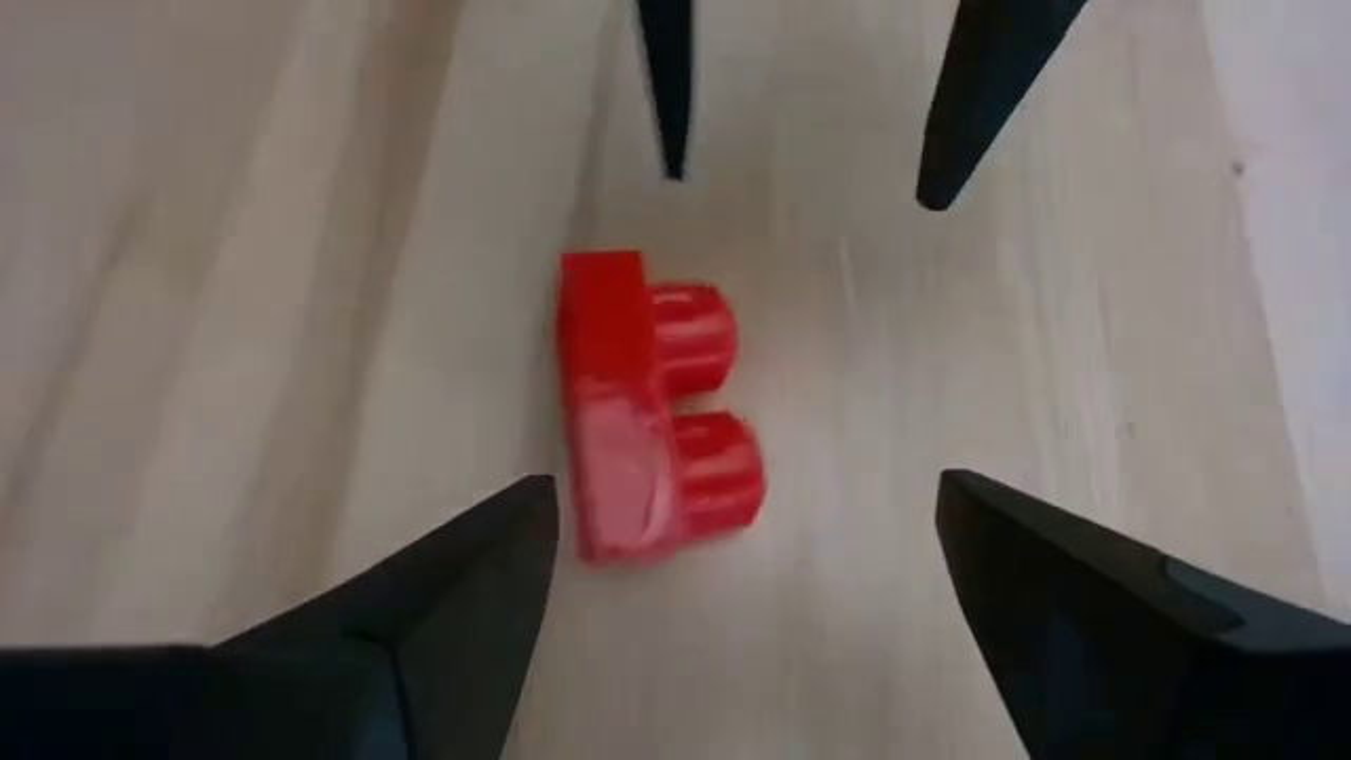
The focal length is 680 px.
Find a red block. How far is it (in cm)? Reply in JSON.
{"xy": [668, 467], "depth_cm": 13.3}
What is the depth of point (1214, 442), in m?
0.18
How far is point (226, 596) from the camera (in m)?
0.15
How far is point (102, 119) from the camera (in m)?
0.18
